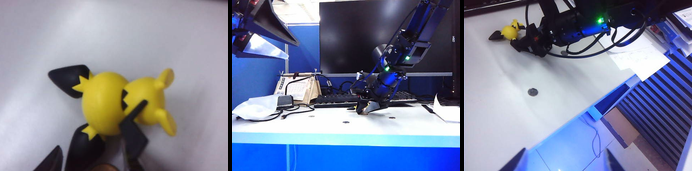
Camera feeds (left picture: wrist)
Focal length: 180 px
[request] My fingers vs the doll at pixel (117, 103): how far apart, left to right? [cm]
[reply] 1.3 centimetres to the right
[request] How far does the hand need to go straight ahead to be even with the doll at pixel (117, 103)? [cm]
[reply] 0.6 centimetres
